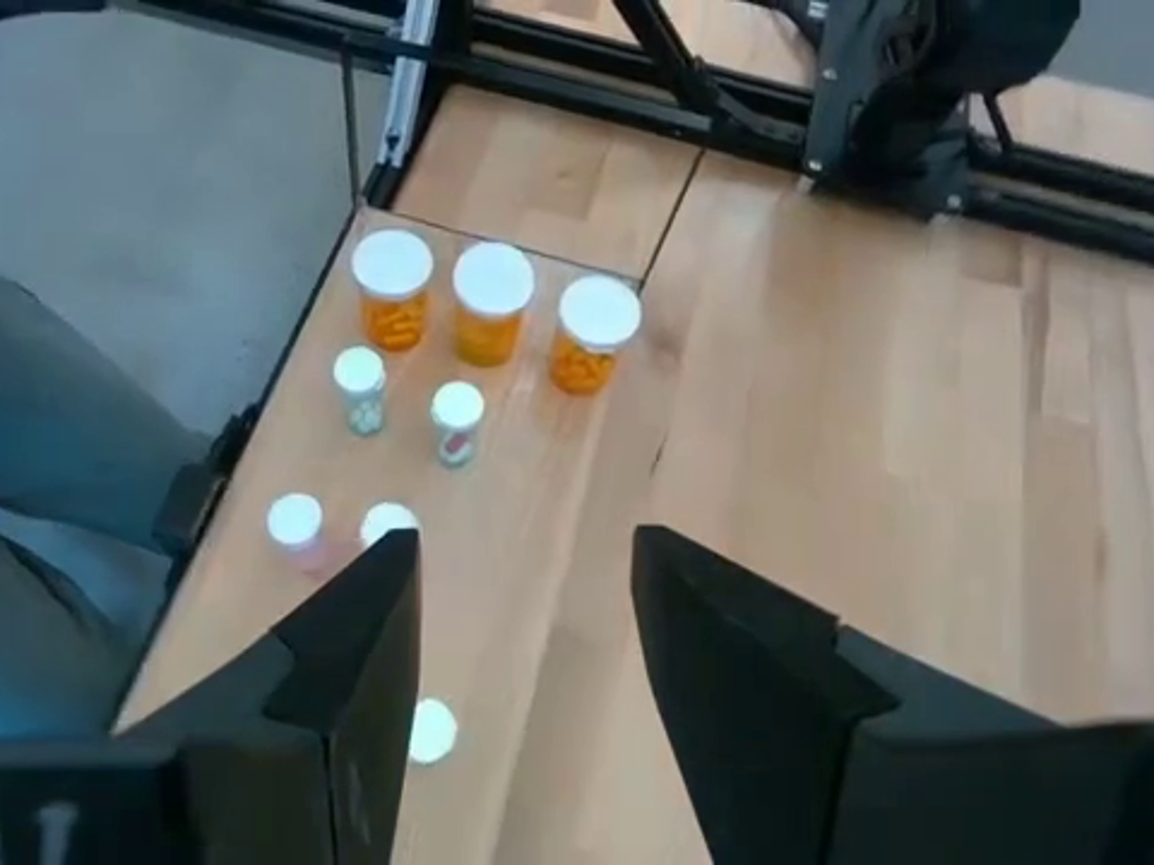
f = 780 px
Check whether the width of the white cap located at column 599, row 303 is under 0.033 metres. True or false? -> false
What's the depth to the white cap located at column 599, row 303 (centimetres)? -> 43.1 centimetres
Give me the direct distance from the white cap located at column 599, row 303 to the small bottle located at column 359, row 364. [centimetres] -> 13.6 centimetres
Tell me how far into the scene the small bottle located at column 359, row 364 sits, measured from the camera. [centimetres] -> 41.4 centimetres
